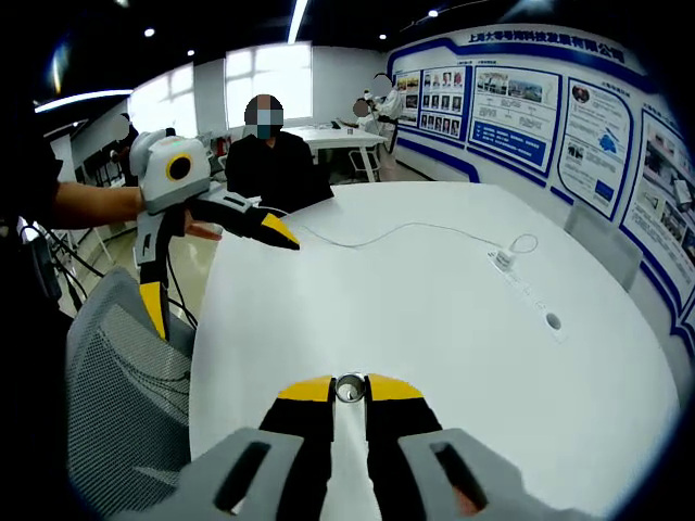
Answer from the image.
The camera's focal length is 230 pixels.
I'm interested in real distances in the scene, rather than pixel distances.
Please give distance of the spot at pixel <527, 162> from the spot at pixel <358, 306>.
~2.34m
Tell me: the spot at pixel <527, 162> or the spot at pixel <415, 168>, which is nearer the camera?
The spot at pixel <527, 162>
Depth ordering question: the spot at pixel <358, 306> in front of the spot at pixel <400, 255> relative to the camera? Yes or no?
Yes
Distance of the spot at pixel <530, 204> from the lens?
~1.67m
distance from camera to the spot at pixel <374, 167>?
~2.38m
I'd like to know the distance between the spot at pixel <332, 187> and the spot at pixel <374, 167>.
~1.88m
